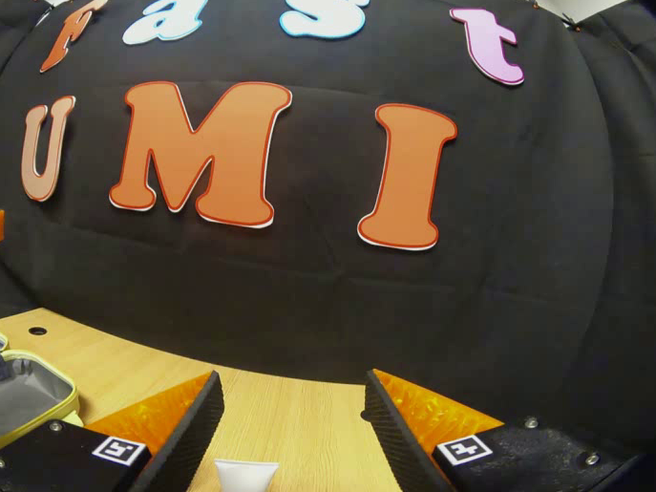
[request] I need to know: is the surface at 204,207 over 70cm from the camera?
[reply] no
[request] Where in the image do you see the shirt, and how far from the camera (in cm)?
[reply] I don't see any shirt in this image.
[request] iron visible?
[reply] no
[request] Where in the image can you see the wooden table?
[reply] 306,434
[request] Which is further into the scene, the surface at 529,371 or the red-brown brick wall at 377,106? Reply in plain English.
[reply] I can't spot any red-brown brick wall.
